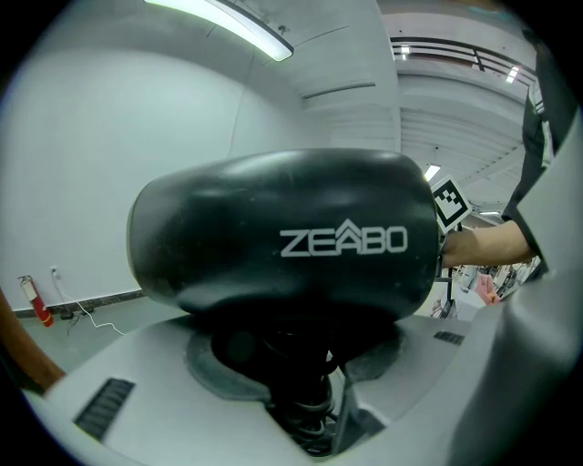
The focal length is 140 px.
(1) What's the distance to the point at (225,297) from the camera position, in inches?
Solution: Maybe 2.2 in.
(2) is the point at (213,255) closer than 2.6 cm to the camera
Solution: no
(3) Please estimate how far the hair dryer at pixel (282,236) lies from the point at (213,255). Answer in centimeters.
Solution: Around 3.0 cm.
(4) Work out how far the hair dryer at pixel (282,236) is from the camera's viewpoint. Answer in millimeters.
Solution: Somewhere near 48 mm.
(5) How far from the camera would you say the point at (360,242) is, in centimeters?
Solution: About 4.5 cm from the camera.
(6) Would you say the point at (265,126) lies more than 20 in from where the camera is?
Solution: yes
